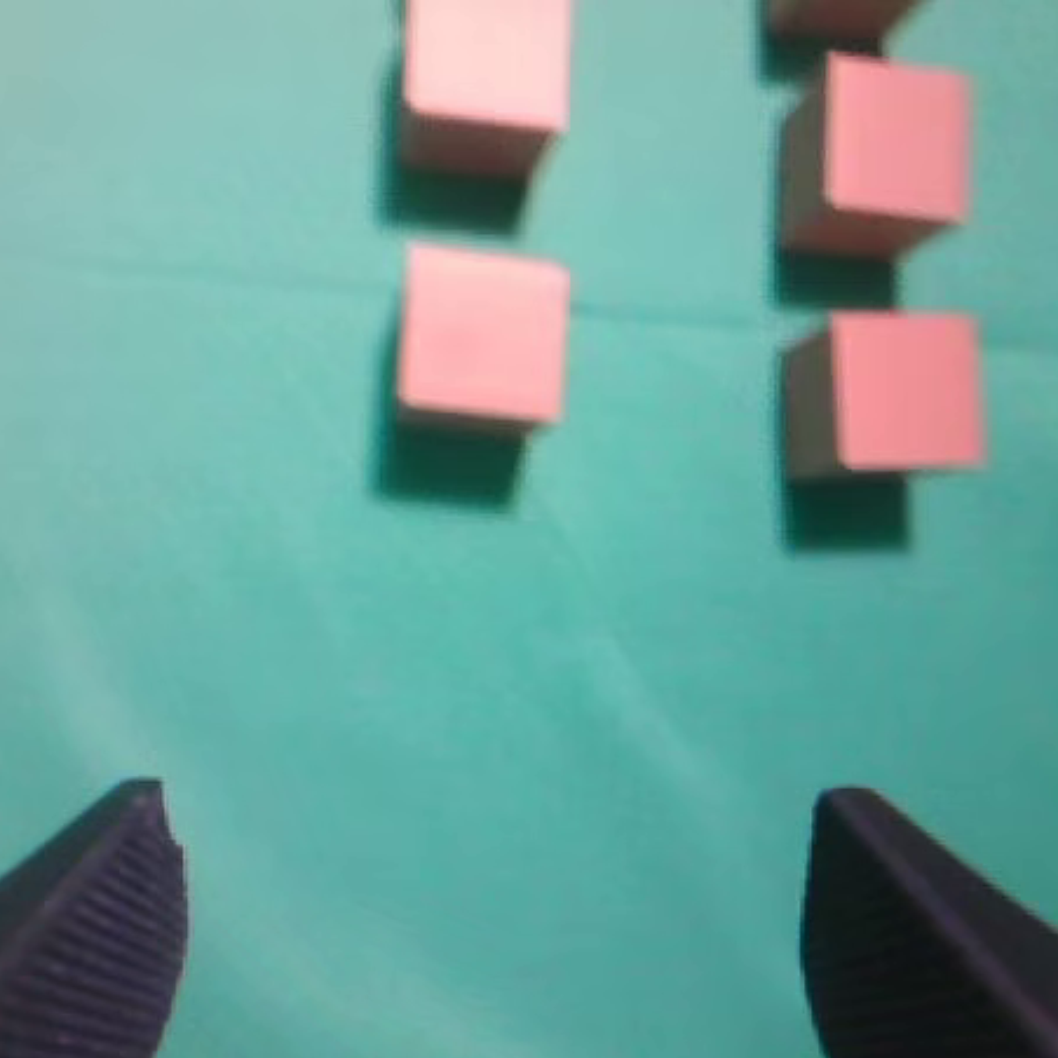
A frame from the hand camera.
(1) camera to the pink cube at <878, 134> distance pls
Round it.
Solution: 24 cm
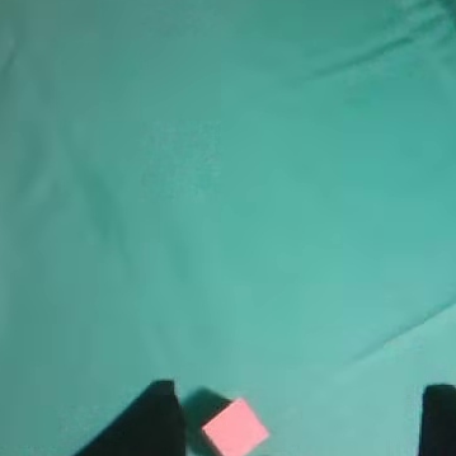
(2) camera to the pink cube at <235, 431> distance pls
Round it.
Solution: 40 cm
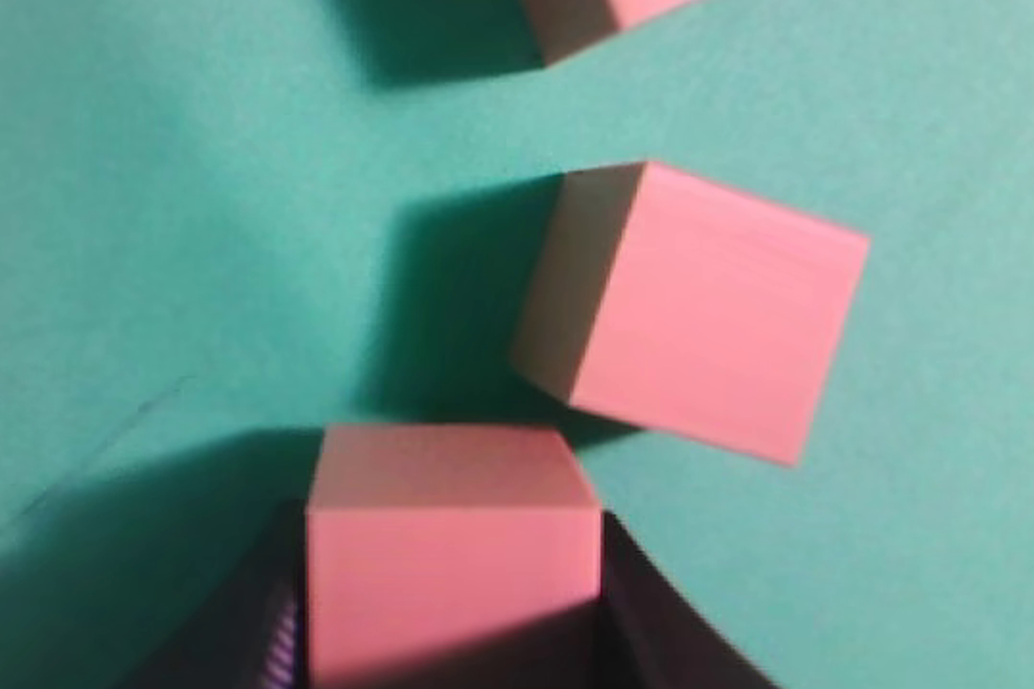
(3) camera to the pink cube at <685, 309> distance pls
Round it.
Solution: 11 cm
